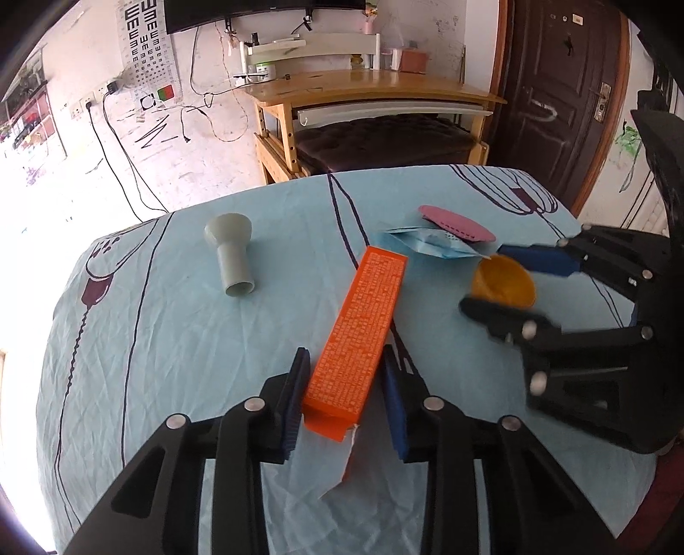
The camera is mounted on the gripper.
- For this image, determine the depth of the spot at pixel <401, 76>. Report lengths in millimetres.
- around 931 mm
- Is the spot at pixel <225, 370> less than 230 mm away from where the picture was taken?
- yes
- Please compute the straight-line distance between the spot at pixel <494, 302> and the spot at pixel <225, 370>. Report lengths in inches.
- around 5.6 in
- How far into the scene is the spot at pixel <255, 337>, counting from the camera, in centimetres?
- around 13.5 cm
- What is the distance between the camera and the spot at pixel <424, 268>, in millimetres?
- around 161 mm
